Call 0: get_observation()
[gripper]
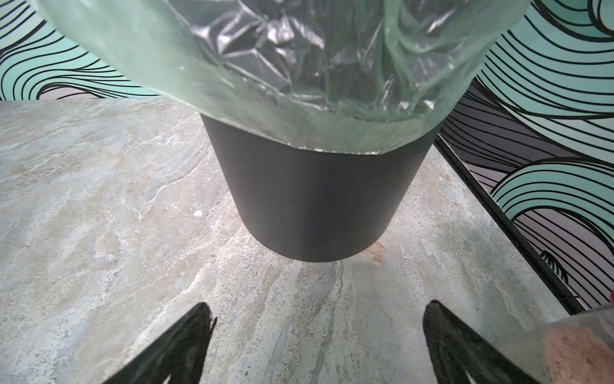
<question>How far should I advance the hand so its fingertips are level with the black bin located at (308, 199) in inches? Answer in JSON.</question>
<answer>{"estimate_in": 2.3}</answer>
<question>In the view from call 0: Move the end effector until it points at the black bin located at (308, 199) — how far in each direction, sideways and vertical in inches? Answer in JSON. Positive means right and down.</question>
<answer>{"right_in": -0.1, "down_in": -0.9}</answer>
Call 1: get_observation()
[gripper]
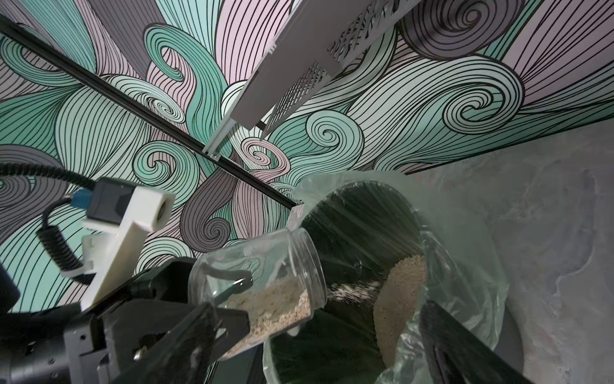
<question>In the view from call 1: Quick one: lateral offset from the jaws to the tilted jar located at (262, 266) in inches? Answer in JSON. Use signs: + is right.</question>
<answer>{"right_in": -1.7}</answer>
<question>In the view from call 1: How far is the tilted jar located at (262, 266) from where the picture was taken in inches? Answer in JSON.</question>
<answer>{"estimate_in": 7.3}</answer>
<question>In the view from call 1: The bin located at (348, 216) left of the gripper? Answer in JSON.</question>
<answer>{"estimate": false}</answer>
